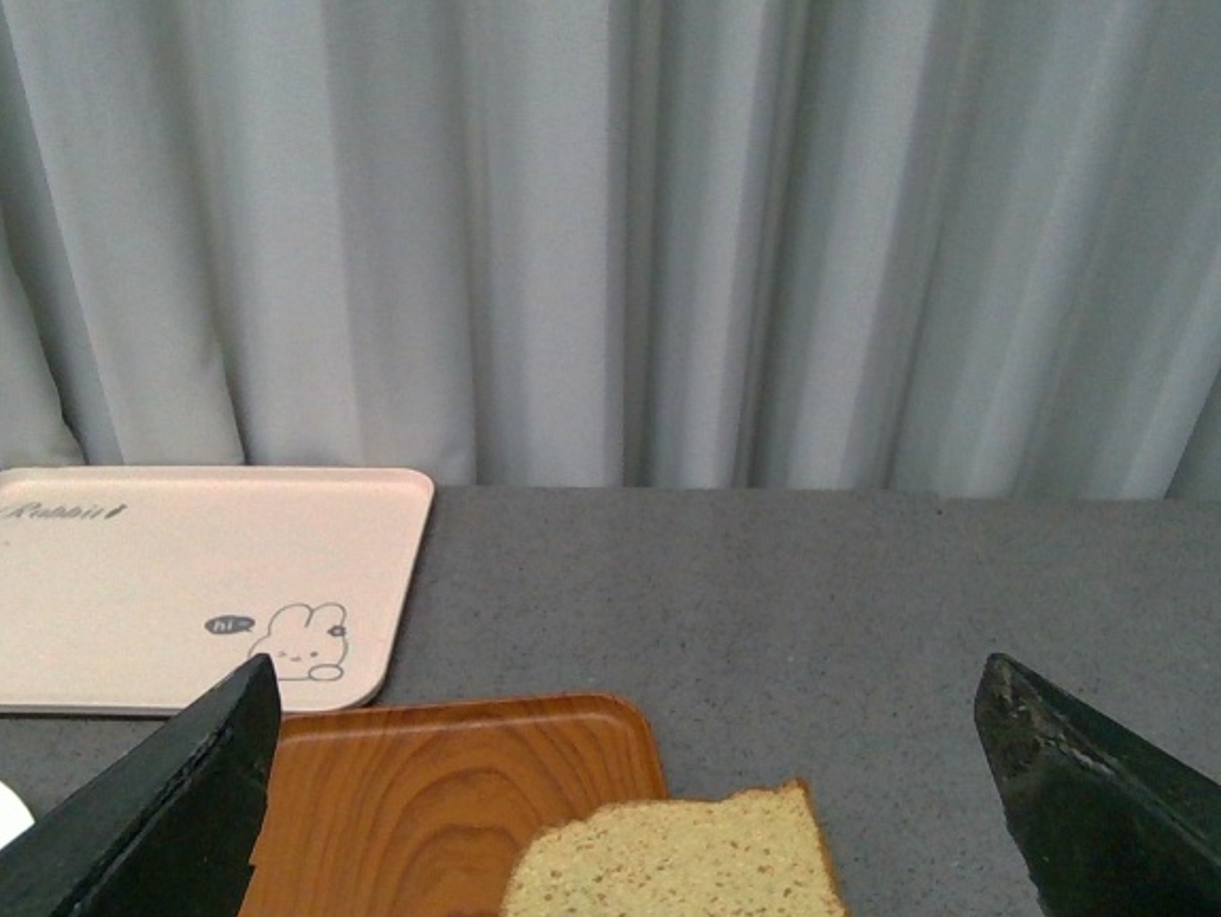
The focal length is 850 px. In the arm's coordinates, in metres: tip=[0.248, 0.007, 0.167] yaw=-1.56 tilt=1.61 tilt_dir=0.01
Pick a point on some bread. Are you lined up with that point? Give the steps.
Bread: at (647, 890)
Spot straight below the gripper: below the picture
Offset right in the picture: about 0.030 m
Offset up in the picture: about 0.157 m
Picture right, in the arm's axes = (cos(yaw), sin(yaw)) = (cos(-1.56), sin(-1.56)) = (0.011, -1.000)
Picture up, in the arm's axes = (-sin(yaw), cos(yaw)) = (1.000, 0.011)
Move = offset right * picture right + offset up * picture up = 0.030 * (0.011, -1.000) + 0.157 * (1.000, 0.011) = (0.157, -0.028) m
Target = tip + move = (0.248, 0.007) + (0.157, -0.028) = (0.405, -0.021) m
Distance to move = sqrt(0.157^2 + (-0.028)^2) = 0.159 m
Lined up (within 0.02 m)? 0.159 >= 0.02, so no
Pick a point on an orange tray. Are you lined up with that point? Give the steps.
Orange tray: at (405, 813)
Spot straight below the gripper: below the picture
Offset right in the picture: about -0.085 m
Offset up in the picture: about 0.220 m
Picture right, in the arm's axes = (cos(yaw), sin(yaw)) = (cos(-1.56), sin(-1.56)) = (0.011, -1.000)
Picture up, in the arm's axes = (-sin(yaw), cos(yaw)) = (1.000, 0.011)
Move = offset right * picture right + offset up * picture up = -0.085 * (0.011, -1.000) + 0.220 * (1.000, 0.011) = (0.219, 0.087) m
Target = tip + move = (0.248, 0.007) + (0.219, 0.087) = (0.467, 0.094) m
Distance to move = sqrt(0.219^2 + 0.087^2) = 0.236 m
Lined up (within 0.02 m)? 0.236 >= 0.02, so no
